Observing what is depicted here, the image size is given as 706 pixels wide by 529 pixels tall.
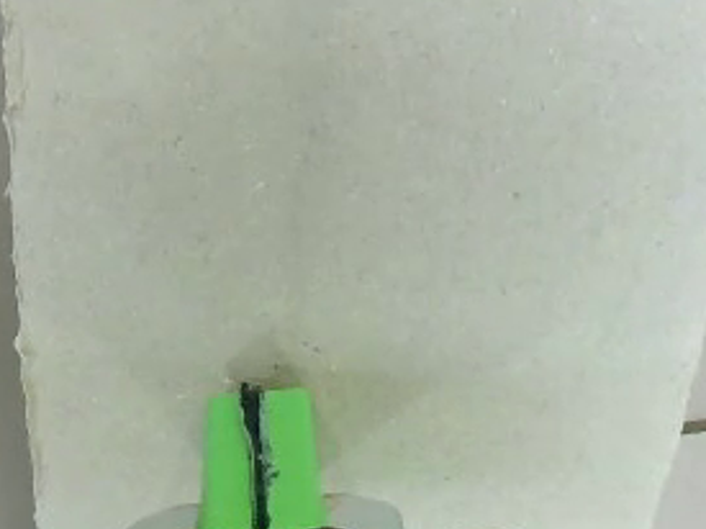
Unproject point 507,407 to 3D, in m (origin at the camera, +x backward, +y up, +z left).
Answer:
(-0.154, -0.024, -0.026)

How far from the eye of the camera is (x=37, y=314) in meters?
0.14

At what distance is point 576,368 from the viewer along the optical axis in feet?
0.50

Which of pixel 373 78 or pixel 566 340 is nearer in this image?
pixel 373 78

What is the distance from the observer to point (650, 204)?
0.472 ft

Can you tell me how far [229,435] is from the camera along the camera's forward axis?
5.32 inches

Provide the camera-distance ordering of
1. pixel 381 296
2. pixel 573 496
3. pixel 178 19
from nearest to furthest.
1. pixel 178 19
2. pixel 381 296
3. pixel 573 496

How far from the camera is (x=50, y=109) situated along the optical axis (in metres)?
0.12

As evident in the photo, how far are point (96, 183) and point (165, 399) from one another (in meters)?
0.04

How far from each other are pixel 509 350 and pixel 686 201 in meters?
0.04

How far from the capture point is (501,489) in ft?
0.53

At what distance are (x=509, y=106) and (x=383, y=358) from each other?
44 mm

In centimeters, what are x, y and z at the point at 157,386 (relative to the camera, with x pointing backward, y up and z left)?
(-14.5, -2.0, 3.0)

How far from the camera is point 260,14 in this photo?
125mm

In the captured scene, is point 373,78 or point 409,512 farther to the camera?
point 409,512

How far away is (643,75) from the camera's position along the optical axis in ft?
0.45

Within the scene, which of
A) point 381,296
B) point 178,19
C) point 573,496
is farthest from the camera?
point 573,496

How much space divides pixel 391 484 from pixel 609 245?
5.4 centimetres

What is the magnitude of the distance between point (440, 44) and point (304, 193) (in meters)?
0.03

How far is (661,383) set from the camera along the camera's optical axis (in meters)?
0.16

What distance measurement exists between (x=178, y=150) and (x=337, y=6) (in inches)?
1.20

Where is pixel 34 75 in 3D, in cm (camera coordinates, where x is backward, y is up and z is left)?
(-12.3, 2.6, 4.4)
